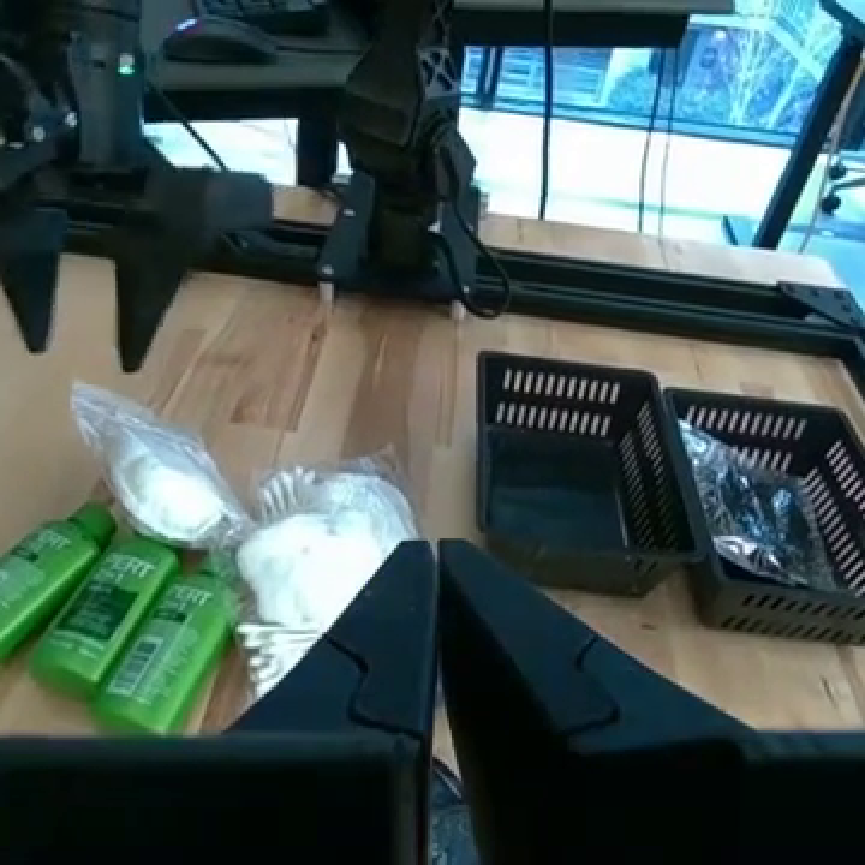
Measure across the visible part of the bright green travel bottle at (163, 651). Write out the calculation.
Real span ≈ 3.7 cm
Edges: (138, 635), (207, 679)
Span in the image = √((207 − 138)² + (679 − 635)²) = 82 px
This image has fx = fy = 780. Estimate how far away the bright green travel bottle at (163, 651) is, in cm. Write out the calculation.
Depth = focal length × real span / span in the image = 780 × 3.7 / 82 = 35.2 cm
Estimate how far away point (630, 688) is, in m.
0.064
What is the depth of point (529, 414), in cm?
50.9
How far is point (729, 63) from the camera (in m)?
3.127
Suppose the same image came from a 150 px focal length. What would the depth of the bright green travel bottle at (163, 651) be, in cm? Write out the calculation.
Depth = focal length × real span / span in the image = 150 × 3.7 / 82 = 6.8 cm
